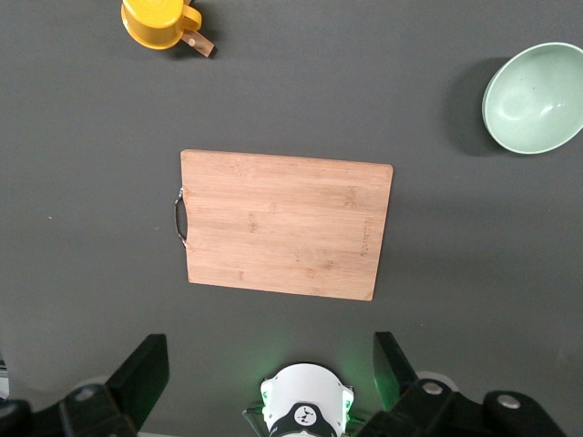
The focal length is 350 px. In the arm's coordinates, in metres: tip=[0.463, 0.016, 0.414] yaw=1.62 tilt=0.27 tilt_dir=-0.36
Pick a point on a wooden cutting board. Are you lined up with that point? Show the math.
Wooden cutting board: pixel (280, 223)
Spot straight below the gripper: (315, 176)
Gap right in the image ≈ -0.057 m
Gap up in the image ≈ -0.078 m
Image right, in the arm's axes = (cos(yaw), sin(yaw)) = (cos(1.62), sin(1.62)) = (-0.049, 0.999)
Image up, in the arm's axes = (-sin(yaw), cos(yaw)) = (-0.999, -0.049)
Move = gap right × image right + gap up × image up = -0.057 × (-0.049, 0.999) + (-0.078) × (-0.999, -0.049) = (0.081, -0.053) m
New position = tip + move = (0.463, 0.016) + (0.081, -0.053) = (0.544, -0.037) m
Length of the move = √(0.081² + (-0.053)²) = 0.097 m
Lined up (within 0.02 m)? 0.097 ≥ 0.02, so no
